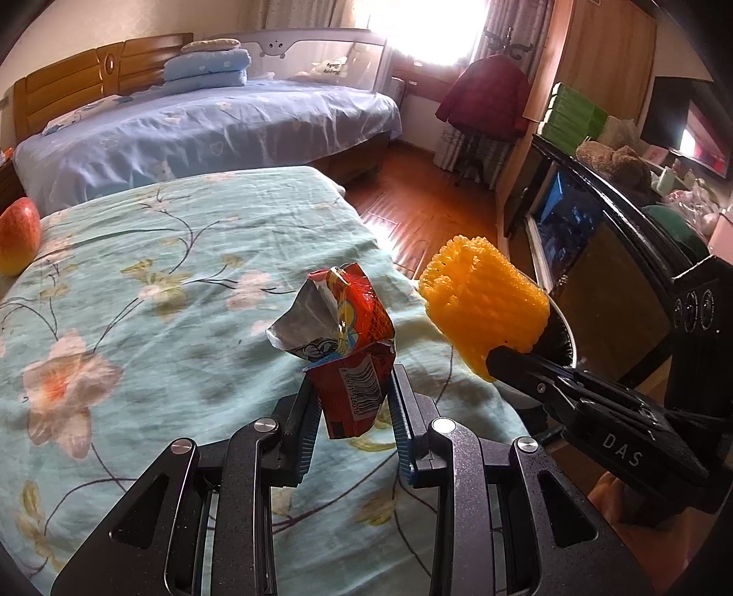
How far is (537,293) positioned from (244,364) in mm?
181

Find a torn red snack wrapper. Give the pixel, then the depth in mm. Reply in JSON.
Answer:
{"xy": [347, 339], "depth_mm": 97}

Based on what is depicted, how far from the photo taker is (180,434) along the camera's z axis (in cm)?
12.2

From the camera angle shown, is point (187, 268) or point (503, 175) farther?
point (503, 175)

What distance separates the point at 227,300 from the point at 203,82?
1.701m

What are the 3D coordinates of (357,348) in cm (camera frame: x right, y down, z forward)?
(0.2, 1.6, 9.5)

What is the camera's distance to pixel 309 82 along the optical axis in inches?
57.74

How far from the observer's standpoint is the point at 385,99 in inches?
51.55

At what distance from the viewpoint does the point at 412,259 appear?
111.8 cm

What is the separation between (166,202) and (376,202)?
1.253 m

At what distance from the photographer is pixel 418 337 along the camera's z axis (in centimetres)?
19.5

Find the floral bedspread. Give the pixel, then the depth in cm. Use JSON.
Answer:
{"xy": [137, 298], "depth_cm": 17.6}

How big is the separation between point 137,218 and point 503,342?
14.20 inches

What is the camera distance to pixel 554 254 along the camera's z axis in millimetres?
680

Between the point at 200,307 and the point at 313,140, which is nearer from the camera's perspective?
the point at 200,307

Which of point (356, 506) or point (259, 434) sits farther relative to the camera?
point (356, 506)

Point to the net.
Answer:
(486, 303)

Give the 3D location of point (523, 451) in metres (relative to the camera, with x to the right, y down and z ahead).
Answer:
(0.048, 0.042, 0.060)

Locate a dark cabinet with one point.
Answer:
(596, 239)

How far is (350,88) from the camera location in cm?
137.5

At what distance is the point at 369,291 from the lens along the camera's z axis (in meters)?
0.106
